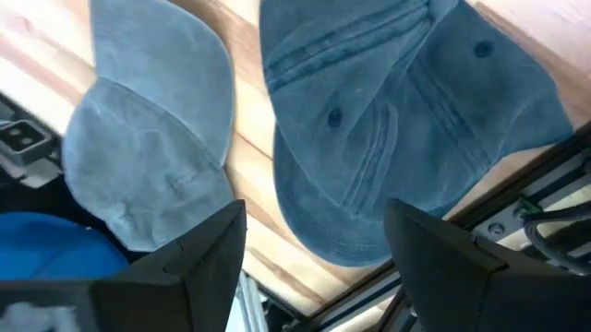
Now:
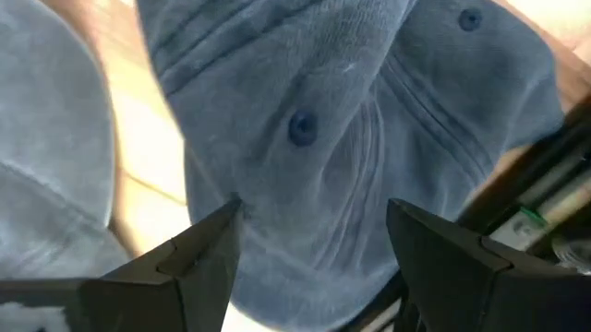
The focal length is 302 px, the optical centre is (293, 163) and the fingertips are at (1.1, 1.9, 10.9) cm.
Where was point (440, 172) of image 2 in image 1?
[444, 158]
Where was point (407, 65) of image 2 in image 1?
[435, 79]
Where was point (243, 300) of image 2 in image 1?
[300, 229]
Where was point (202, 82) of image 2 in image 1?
[288, 88]
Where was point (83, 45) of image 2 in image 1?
[224, 49]
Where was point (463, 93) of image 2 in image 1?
[472, 103]
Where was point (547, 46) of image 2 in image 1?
[548, 75]
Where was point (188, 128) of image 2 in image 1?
[278, 110]
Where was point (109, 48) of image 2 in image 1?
[238, 50]
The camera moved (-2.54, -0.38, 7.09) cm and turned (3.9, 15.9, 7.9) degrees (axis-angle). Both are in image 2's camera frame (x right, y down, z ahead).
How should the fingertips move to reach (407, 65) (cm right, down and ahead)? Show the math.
Match in image 1: (435, 79)
Lens distortion: small
Without the rotation = (435, 79) rotated by (-3.9, -15.9, -7.9) degrees = (331, 95)
Parallax in x = 331 - 407 = -76 px
Pixels from centre = 331 - 293 = 38 px
Depth = (focal length * move right - pixels from centre * move ahead) / parallax = (302 * (-2.54) - 38 * 7.09) / (-76) = (-767.08 - 269.42) / (-76) = -1036.5 / (-76) = 13.6 cm
Right of the camera = (x - centre x) * depth / focal length = (407 - 293) * 13.6 / 302 = 5.1 cm
Down from the camera = (y - centre y) * depth / focal length = (65 - 163) * 13.6 / 302 = -4.4 cm
Offset = (right, down, depth) - fingertips = (5.1, -4.4, 13.6) - (1.1, 1.9, 10.9) = (4.0, -6.3, 2.7) cm
Would the fingertips close on that exact spot? no
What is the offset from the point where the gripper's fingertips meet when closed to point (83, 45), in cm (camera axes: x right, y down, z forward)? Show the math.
Match in image 1: (224, 49)
Lens distortion: small
Without the rotation = (224, 49) rotated by (-3.9, -15.9, -7.9) degrees = (114, 78)
Parallax in y = 78 - 45 = 33 px
Pixels from centre = 78 - 163 = -85 px
Depth = (focal length * move down - pixels from centre * move ahead) / parallax = (302 * (-0.38) - (-85) * 7.09) / 33 = (-114.76 - (-602.65)) / 33 = 487.89 / 33 = 14.8 cm
Right of the camera ≈ -10.4 cm
Down from the camera ≈ -5.9 cm
Offset = (right, down, depth) - fingertips = (-10.4, -5.9, 14.8) - (1.1, 1.9, 10.9) = (-11.5, -7.8, 3.9) cm
Would the fingertips close on that exact spot? no
